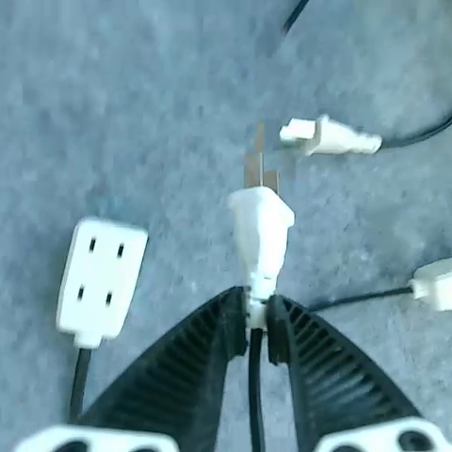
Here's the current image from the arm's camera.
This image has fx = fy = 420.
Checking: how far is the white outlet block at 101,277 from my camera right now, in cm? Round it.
It's roughly 19 centimeters from the lens.
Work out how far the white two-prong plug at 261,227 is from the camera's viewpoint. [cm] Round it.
Estimated at 13 centimeters.
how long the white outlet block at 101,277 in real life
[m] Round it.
Estimated 0.06 meters.
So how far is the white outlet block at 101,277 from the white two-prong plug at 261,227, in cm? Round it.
Looks like 9 centimeters.
